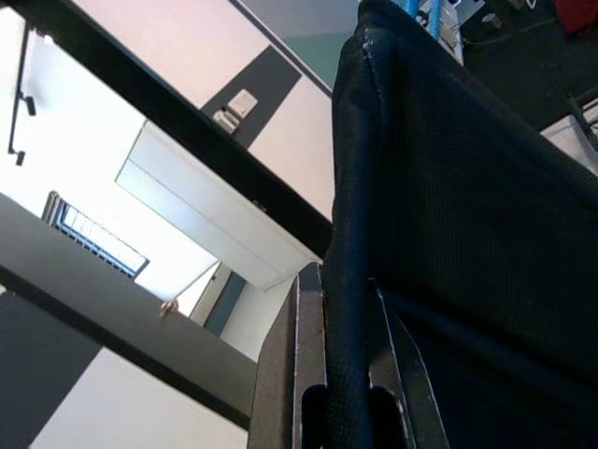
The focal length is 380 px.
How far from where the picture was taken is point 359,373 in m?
0.065

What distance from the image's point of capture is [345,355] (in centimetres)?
6.7

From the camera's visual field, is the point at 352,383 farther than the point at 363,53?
No

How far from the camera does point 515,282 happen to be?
0.320 ft

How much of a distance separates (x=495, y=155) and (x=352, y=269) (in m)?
0.054

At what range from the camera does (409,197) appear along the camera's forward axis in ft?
0.319

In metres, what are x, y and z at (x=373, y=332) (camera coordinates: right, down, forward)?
(0.014, 0.021, 0.074)

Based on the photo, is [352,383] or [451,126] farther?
[451,126]

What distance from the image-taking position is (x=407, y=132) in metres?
0.096

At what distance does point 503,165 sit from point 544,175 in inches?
0.48

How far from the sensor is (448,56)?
103 mm

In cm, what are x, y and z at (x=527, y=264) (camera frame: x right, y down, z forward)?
(6.0, 1.1, 9.9)

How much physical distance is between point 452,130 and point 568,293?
53 millimetres

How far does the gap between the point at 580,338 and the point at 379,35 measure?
94 mm

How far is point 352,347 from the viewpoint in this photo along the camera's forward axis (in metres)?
0.068

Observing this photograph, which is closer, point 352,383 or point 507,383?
point 352,383

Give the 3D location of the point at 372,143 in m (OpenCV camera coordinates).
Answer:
(0.016, -0.019, 0.087)

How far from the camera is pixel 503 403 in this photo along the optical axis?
98 mm

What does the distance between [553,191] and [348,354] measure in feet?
0.249

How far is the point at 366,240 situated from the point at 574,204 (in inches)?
2.54

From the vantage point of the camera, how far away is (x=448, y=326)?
0.321 ft
